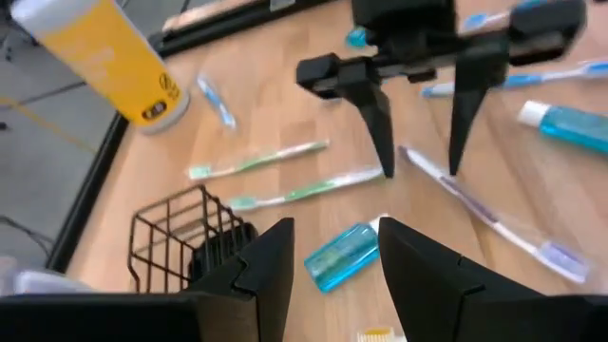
| remaining gripper advance to the teal tube at (342, 256) (inches) | 5.4 |
| the caddy at (185, 237) up/down from approach axis (gripper frame) (inches; count up as positive) | -5.6 |
| the teal tube at (342, 256) horizontal side vs hand | right |
| TCP approach offset of the caddy at (185, 237) (inches) | 8.8 |
| Up or down in image to aim the gripper at the teal tube at (342, 256) | down |
| side offset from the jaws to the caddy at (185, 237) (inches; positive means right) | -6.2 |
